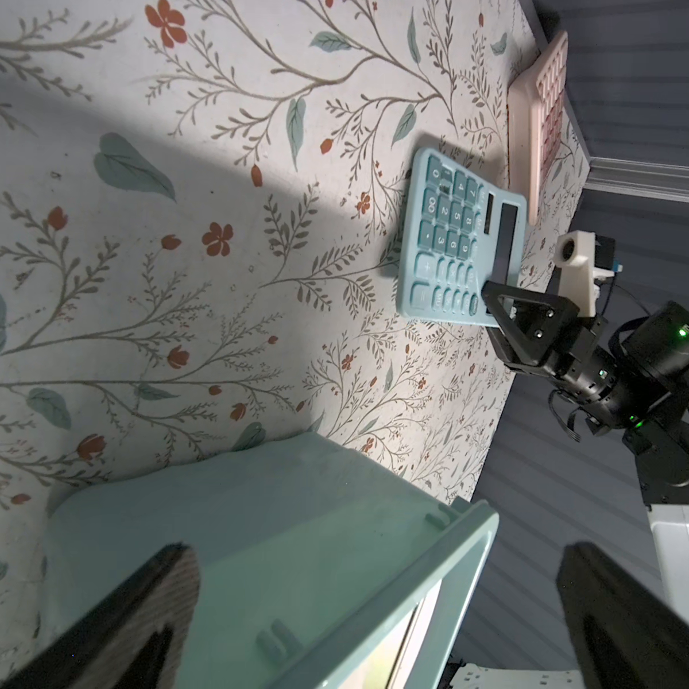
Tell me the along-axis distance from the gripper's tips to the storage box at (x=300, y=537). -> About 5.6 centimeters.
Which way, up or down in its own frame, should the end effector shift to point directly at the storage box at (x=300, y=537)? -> Down.
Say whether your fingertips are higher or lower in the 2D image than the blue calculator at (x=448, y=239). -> Lower.
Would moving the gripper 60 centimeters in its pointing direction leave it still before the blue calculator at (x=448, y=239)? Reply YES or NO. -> NO
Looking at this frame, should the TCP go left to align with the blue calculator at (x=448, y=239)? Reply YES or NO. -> NO
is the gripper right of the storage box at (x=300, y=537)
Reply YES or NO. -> YES
